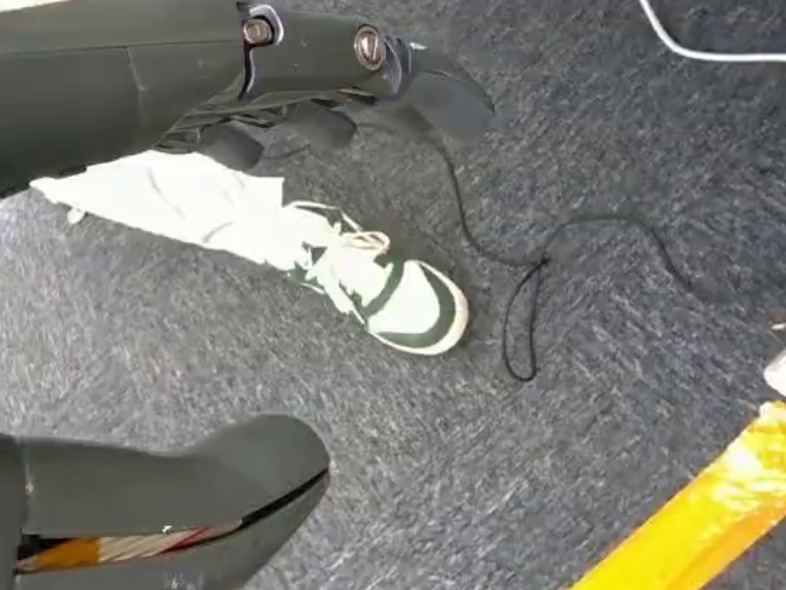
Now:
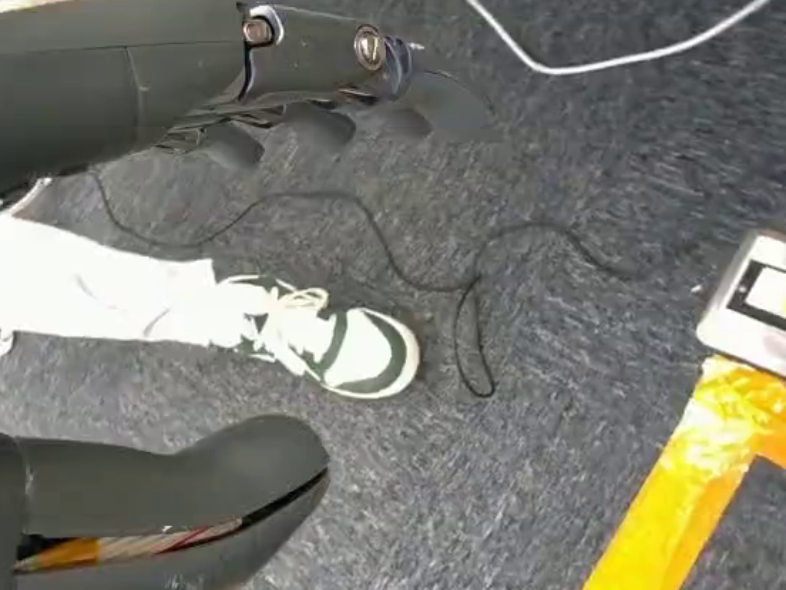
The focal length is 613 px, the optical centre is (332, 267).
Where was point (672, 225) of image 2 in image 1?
[772, 253]
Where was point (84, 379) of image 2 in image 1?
[143, 265]
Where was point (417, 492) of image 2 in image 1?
[433, 453]
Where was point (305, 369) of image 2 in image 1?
[351, 309]
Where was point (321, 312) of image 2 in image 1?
[379, 258]
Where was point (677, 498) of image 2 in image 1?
[692, 530]
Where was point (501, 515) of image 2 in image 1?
[509, 496]
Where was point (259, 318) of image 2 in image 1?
[317, 250]
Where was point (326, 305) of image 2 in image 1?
[386, 251]
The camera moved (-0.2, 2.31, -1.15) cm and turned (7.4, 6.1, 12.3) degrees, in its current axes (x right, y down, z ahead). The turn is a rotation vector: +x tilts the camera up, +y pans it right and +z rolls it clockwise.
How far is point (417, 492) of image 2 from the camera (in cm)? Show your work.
Match in image 1: (433, 453)
Lens distortion: small
Corrected for the turn = (433, 453) rotated by (-7.4, -6.1, -12.3) degrees = (417, 519)
Parallax in y = 519 - 492 = 27 px
Pixels from centre = 519 - 267 = 252 px
Depth = (focal length * move down - pixels from centre * move ahead) / parallax = (613 * 2.31 - 252 * (-1.15)) / 27 = (1416.03 - (-289.8)) / 27 = 1705.83 / 27 = 63.2 cm
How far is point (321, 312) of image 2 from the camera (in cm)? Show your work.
Match in image 1: (379, 258)
Lens distortion: small
Corrected for the turn = (379, 258) rotated by (-7.4, -6.1, -12.3) degrees = (320, 334)
Parallax in y = 334 - 312 = 22 px
Pixels from centre = 334 - 267 = 67 px
Depth = (focal length * move down - pixels from centre * move ahead) / parallax = (613 * 2.31 - 67 * (-1.15)) / 22 = (1416.03 - (-77.05)) / 22 = 1493.08 / 22 = 67.9 cm
